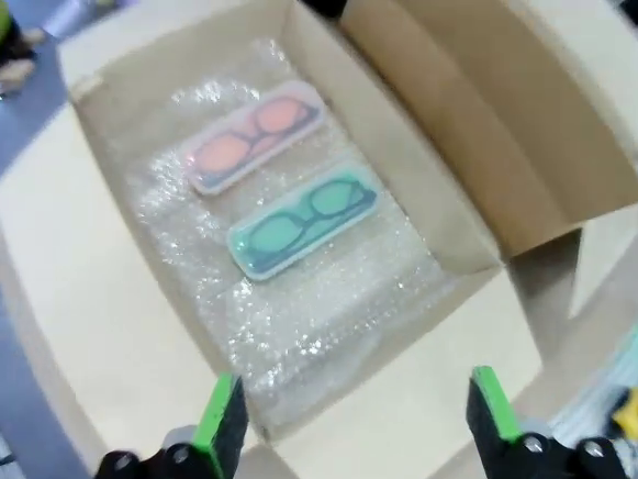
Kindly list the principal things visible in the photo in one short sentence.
The photo shows an open cardboard box, bubble wrap, two cases with glasses designs, and two gripper fingers.
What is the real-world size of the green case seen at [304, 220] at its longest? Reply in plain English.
Roughly 15.9 cm.
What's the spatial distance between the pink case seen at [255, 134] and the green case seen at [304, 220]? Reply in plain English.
11.9 cm
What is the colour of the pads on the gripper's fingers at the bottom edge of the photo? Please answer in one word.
Green
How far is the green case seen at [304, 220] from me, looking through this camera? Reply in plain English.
The camera is 39.0 cm from the green case seen at [304, 220].
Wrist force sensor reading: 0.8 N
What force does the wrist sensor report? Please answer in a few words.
0.8 N
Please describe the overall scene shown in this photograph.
An open cardboard box is viewed from above, with two cases bearing images of glasses resting on bubble wrap inside it. The two fingers of a gripper extend into view along the bottom edge. The image is somewhat blurry, and parts of the surroundings are visible beyond the box.
